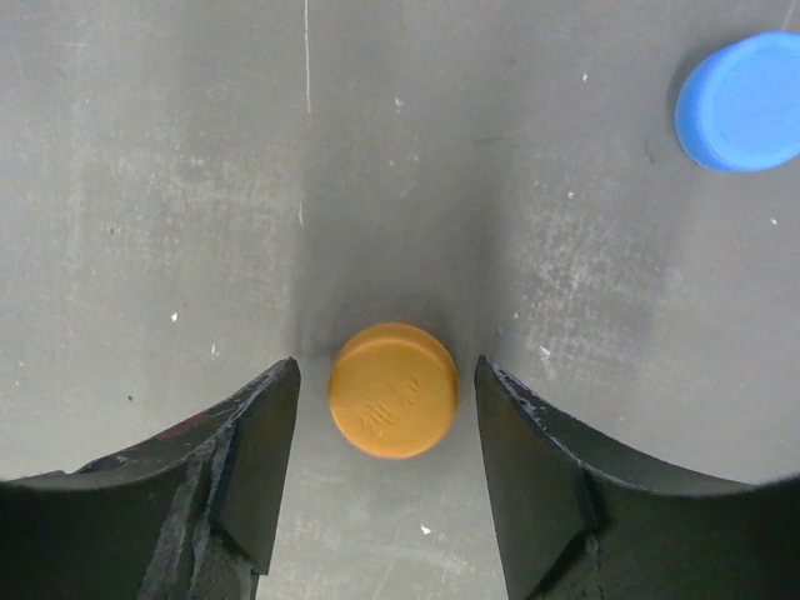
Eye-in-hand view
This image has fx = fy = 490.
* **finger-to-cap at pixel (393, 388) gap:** 0.9cm.
